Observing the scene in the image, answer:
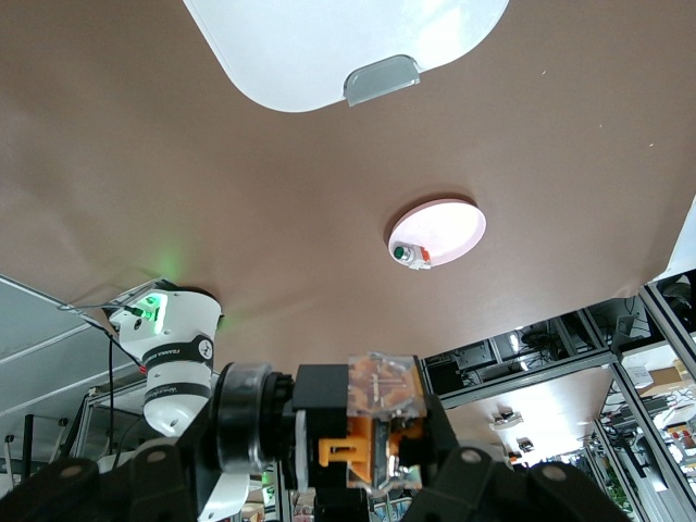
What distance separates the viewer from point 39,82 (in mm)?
461

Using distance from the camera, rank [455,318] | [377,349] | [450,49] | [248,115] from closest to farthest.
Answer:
[450,49] < [248,115] < [455,318] < [377,349]

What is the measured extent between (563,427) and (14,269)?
2806 mm

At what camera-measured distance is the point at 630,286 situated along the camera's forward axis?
1.127m

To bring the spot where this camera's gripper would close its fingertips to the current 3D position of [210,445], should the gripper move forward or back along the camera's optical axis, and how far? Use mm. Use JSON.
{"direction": "back", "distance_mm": 35}

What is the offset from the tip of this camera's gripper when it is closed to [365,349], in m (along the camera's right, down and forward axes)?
(0.051, 0.173, 1.017)

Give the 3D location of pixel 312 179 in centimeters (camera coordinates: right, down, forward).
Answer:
(-5.9, -13.0, 64.1)

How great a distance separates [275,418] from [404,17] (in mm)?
307

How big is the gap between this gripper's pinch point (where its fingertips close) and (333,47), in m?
0.283

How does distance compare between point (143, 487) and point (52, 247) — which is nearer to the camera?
point (143, 487)

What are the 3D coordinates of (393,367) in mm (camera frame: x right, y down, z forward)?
(14, 34, 140)

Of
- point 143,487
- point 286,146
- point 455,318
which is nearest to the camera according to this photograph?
point 143,487

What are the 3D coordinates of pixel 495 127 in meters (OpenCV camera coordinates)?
(0.211, -0.202, 0.614)

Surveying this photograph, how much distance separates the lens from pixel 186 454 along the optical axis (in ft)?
0.384

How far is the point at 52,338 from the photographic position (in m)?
2.298

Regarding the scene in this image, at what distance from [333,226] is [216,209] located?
0.196 m

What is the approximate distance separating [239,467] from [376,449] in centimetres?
4.2

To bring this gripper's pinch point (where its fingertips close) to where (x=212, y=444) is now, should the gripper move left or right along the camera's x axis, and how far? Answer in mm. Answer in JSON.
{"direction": "left", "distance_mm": 33}

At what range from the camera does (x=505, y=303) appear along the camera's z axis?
1090 millimetres

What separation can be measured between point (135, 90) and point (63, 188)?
7.86 inches

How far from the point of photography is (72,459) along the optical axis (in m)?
0.106

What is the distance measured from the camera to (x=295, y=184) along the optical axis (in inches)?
25.25

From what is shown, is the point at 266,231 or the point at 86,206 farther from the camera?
the point at 266,231

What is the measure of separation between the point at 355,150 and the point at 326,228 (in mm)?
173

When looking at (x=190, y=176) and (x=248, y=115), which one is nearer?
(x=248, y=115)

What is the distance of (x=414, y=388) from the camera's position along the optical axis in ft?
0.430

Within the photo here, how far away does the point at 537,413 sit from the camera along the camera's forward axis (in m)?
2.135
